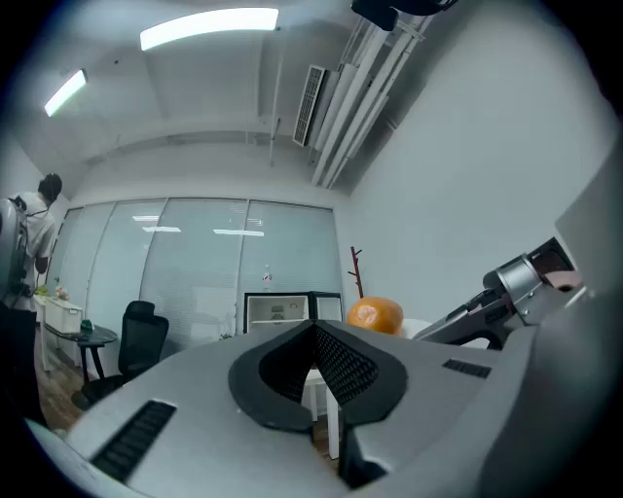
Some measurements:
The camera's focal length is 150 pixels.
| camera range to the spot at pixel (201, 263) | 1.25 metres |
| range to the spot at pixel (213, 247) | 1.33 metres |
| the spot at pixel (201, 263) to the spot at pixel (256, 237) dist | 0.61 metres |
